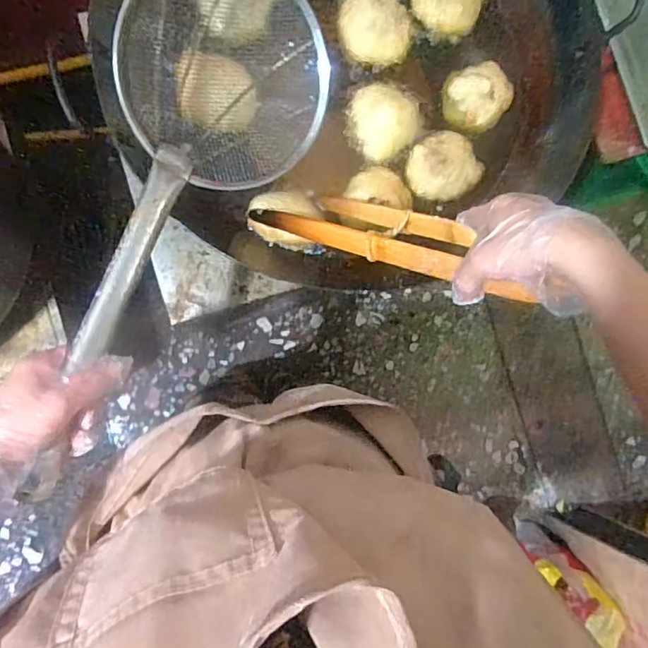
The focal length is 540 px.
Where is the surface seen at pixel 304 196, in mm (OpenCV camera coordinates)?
(-22, -145, 614)

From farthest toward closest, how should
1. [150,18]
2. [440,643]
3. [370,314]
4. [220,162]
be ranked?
[370,314], [220,162], [150,18], [440,643]

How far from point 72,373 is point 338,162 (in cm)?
42.4

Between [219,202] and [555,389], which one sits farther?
[555,389]

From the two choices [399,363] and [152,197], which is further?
[399,363]

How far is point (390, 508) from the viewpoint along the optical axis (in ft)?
0.95

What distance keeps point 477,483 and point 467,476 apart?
0.04m

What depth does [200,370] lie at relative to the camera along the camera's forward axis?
1.35 m

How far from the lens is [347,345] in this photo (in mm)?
1416

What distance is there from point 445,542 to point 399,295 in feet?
3.89

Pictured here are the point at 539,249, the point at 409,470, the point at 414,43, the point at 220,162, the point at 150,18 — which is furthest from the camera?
the point at 414,43

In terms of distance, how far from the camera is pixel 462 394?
56.64 inches

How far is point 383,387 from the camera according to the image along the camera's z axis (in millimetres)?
1422

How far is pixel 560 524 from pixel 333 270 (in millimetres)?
842

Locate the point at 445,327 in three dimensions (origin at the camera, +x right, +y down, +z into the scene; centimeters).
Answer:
(32.4, 1.0, 143.4)

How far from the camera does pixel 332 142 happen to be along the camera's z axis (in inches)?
27.42

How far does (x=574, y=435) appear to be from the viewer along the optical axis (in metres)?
1.45

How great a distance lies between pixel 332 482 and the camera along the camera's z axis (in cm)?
31.8

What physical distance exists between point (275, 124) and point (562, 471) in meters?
1.27

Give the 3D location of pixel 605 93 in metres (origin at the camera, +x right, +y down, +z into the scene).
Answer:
(0.432, -0.354, 0.828)

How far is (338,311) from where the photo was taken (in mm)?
1410

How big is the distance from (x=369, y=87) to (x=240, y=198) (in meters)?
0.20

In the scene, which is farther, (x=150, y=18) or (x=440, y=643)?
(x=150, y=18)
